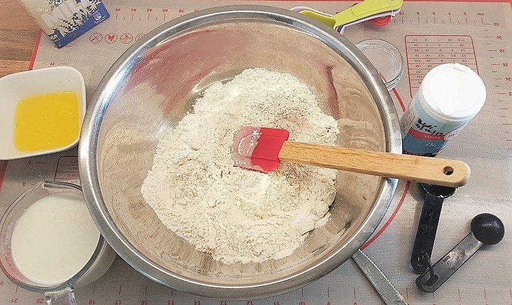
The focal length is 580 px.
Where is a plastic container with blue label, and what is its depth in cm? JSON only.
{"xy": [441, 108], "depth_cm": 51.0}
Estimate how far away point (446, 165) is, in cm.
46.6
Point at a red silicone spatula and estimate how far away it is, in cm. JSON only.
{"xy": [341, 158], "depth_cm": 50.8}
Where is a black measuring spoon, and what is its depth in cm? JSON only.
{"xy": [428, 225], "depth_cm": 57.4}
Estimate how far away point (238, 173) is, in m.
0.601
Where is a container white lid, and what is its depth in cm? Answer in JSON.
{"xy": [452, 93], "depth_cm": 51.7}
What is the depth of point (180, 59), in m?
0.621
